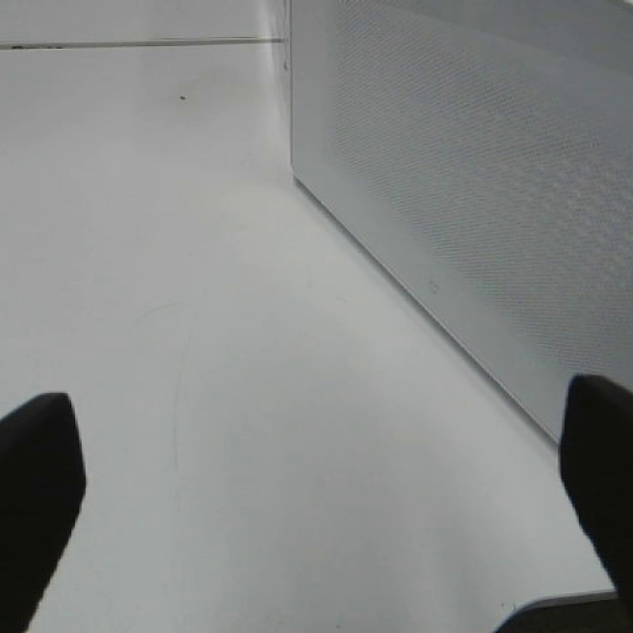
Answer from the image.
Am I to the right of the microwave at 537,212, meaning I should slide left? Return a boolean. false
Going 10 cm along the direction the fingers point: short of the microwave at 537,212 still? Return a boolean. true
